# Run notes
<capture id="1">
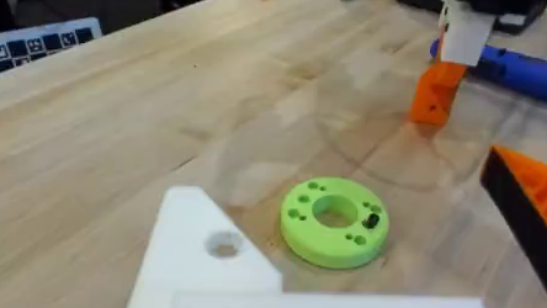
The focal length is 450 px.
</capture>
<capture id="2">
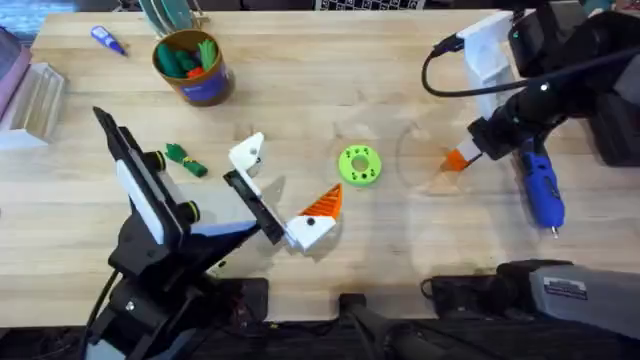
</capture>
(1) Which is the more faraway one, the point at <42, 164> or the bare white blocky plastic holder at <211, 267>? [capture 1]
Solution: the point at <42, 164>
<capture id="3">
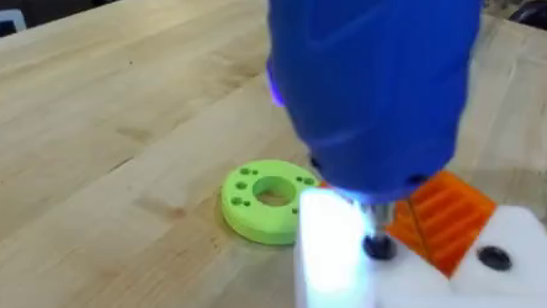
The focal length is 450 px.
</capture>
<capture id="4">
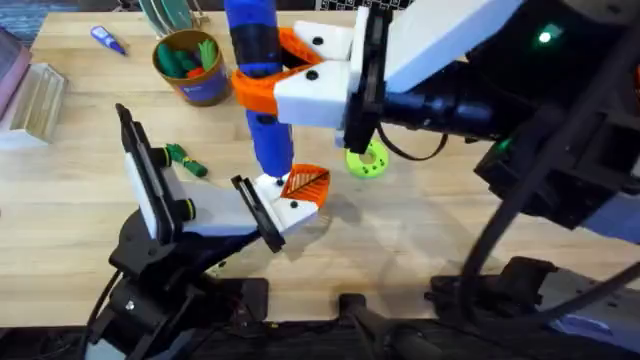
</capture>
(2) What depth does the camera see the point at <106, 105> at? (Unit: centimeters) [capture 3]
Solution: 49.3 centimeters
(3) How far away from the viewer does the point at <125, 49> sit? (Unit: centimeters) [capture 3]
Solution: 59.7 centimeters
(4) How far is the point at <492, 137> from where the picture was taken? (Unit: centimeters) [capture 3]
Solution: 52.2 centimeters
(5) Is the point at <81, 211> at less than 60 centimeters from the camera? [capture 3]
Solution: yes
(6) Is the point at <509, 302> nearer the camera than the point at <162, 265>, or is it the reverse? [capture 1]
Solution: the point at <162, 265>
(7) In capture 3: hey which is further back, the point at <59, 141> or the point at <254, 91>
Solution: the point at <254, 91>
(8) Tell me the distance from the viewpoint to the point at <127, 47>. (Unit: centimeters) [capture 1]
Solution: 63.9 centimeters
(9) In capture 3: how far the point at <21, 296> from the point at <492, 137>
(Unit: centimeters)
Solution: 49.0 centimeters
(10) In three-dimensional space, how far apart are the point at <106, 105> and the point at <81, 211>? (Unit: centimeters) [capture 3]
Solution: 15.9 centimeters
